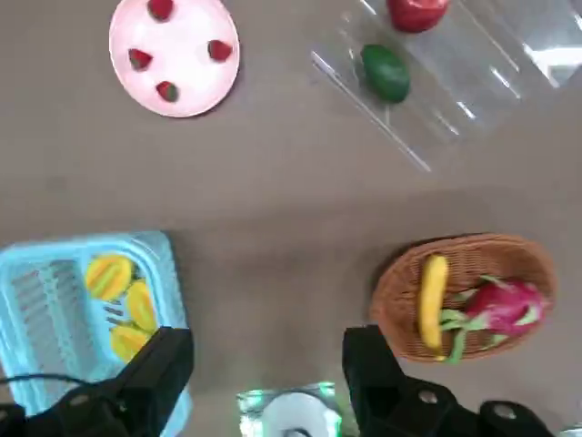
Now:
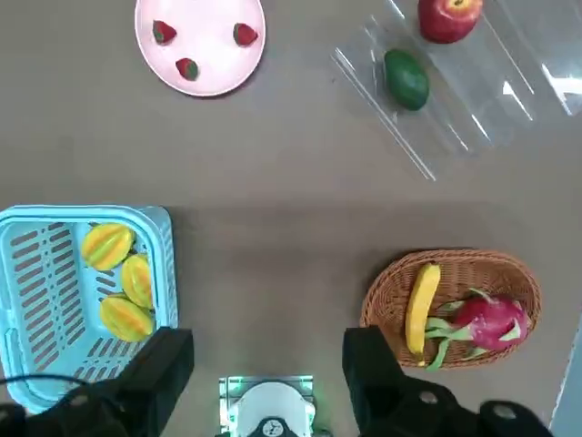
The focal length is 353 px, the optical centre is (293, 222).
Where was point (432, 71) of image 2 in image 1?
[411, 62]
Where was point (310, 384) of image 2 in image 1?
[331, 391]
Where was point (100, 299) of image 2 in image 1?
[110, 329]
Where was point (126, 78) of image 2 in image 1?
[110, 108]
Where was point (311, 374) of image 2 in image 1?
[329, 381]
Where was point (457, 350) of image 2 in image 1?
[475, 339]
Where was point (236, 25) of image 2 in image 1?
[209, 42]
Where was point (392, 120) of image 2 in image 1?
[378, 116]
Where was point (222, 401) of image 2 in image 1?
[243, 416]
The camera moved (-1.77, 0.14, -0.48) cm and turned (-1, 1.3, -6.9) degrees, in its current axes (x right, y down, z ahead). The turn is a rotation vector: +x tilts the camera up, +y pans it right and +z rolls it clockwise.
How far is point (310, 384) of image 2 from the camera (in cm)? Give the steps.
Match in image 1: (331, 391)
Lens distortion: small
Without the rotation = (331, 391) rotated by (1, -1.3, 6.9) degrees = (303, 386)
Parallax in x = 303 − 310 = -7 px, too small to triangulate
Depth by eye ≈ 75.6 cm
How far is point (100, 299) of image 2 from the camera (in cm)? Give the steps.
Match in image 1: (110, 329)
Lens distortion: small
Without the rotation = (110, 329) rotated by (1, -1.3, 6.9) degrees = (89, 300)
Parallax in x = 89 − 100 = -11 px
Pixels from centre = 89 − 293 = -204 px
Depth = (focal length × move right − pixels from centre × move ahead) ÷ parallax = (353 × (-1.77) − (-204) × (-0.48)) ÷ (-11) = (-624.81 − 97.92) ÷ (-11) = -722.73 ÷ (-11) = 65.7 cm
